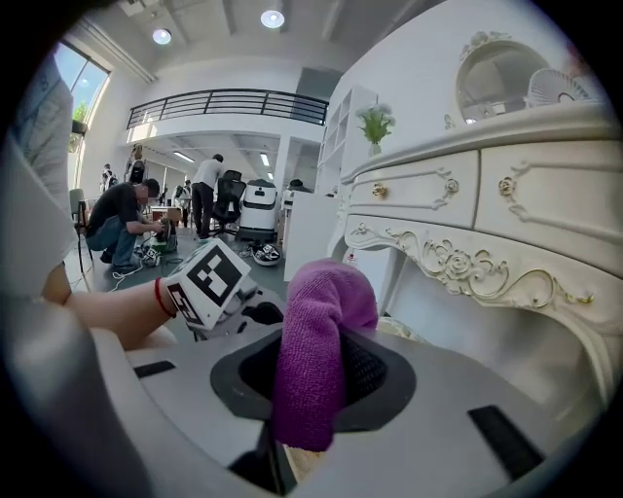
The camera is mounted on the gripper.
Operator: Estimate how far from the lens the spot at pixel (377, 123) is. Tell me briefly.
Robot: Maybe 40.4 centimetres.
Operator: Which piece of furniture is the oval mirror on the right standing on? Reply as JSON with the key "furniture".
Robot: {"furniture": "white dressing table"}
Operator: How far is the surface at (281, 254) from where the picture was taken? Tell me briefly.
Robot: Estimated at 169.9 centimetres.
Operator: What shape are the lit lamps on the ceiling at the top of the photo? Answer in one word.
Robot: Round
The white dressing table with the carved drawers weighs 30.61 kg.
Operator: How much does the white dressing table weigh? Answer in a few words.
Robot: It weighs 30.61 kg.
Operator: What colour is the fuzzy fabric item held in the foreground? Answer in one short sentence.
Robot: The fabric item is purple.
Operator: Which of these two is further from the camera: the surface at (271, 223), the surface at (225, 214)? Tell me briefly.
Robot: I'd go with the surface at (271, 223).
